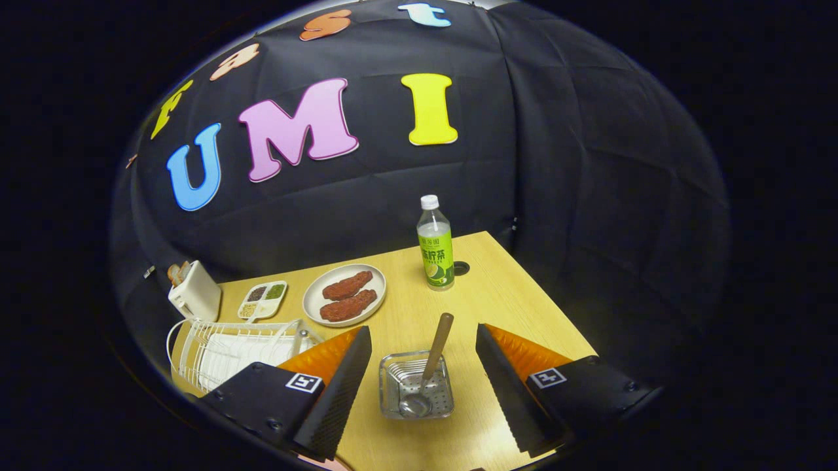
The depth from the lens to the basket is 22.1 cm.
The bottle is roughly 5.5 cm across.
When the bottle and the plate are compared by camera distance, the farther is the plate.
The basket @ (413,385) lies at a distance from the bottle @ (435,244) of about 25.5 cm.
